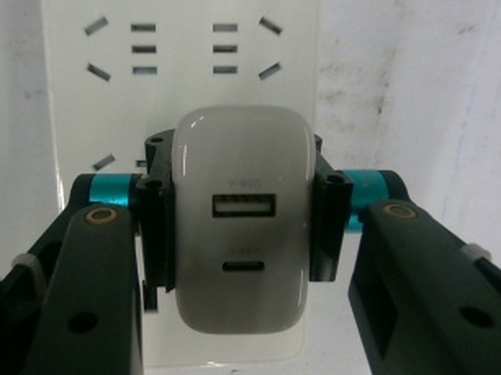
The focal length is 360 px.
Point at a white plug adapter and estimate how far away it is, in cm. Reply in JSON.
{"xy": [243, 146], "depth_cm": 8.8}
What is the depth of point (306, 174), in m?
0.089
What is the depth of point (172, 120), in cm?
11.4
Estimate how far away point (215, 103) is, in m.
0.114
